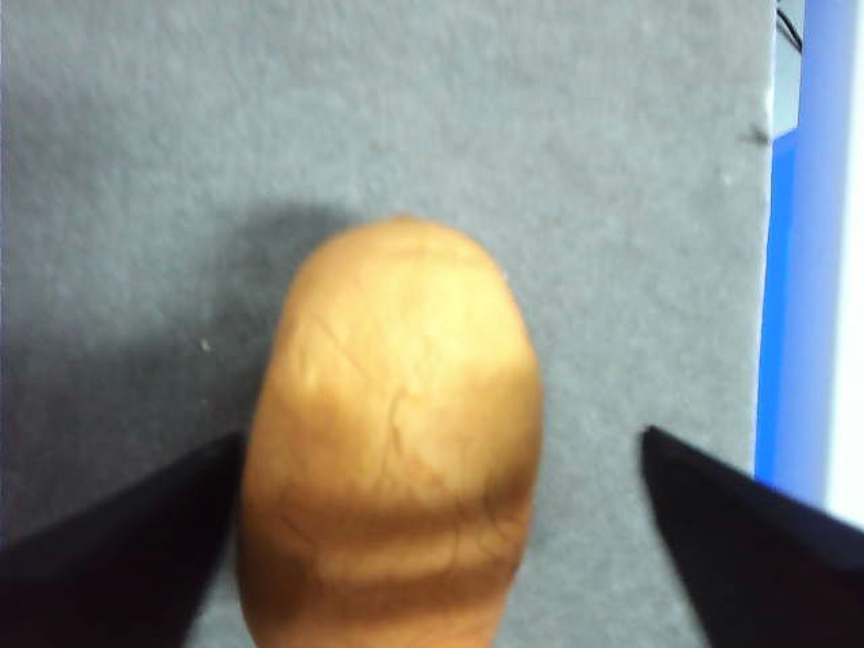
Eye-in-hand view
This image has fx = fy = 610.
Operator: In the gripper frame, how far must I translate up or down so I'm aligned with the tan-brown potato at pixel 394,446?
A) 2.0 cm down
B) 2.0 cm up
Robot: B)
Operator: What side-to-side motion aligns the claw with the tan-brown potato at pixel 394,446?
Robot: 0.7 cm to the left
